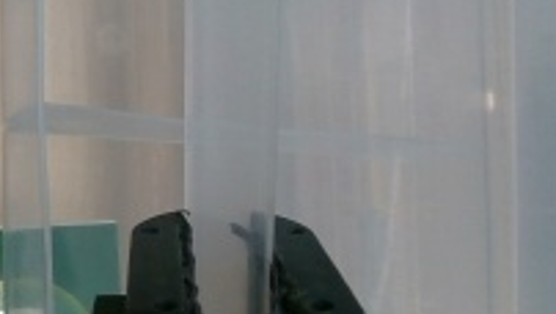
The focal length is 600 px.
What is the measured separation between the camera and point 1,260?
0.527 ft

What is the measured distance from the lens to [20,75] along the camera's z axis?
24.5 cm

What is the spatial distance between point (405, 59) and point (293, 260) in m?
0.20

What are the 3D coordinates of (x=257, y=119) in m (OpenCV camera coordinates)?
(-0.004, -0.006, 0.105)

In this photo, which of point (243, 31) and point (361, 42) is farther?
point (361, 42)

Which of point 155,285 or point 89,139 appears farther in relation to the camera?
point 89,139

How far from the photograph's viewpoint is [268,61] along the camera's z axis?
4.19 inches

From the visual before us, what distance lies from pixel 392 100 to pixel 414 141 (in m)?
0.02

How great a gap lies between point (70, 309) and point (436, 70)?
0.625 ft

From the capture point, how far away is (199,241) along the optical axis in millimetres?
98

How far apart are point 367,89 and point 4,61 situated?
15.4 cm

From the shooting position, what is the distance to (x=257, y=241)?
0.10m

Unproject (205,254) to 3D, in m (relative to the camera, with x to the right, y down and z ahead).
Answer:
(-0.012, 0.016, 0.098)

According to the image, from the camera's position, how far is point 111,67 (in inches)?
9.97

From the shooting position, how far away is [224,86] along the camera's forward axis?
103 millimetres

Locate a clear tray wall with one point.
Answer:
(227, 172)

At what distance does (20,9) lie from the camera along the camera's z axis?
0.25m
